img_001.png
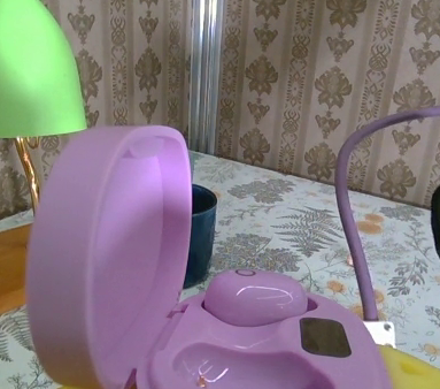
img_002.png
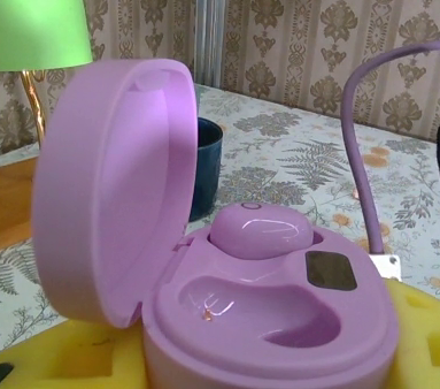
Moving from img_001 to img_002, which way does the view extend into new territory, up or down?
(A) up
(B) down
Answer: (B) down
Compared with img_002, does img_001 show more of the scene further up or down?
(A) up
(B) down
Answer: (A) up
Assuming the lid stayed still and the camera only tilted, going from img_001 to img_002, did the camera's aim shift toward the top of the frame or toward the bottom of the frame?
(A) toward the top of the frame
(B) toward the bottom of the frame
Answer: (B) toward the bottom of the frame
